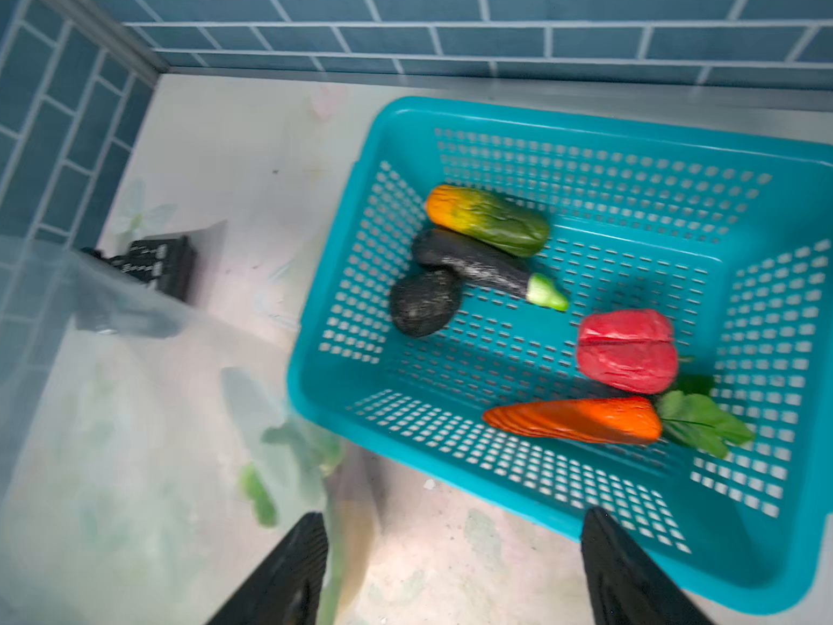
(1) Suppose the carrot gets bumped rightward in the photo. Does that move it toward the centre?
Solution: no
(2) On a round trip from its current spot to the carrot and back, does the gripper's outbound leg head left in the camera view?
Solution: no
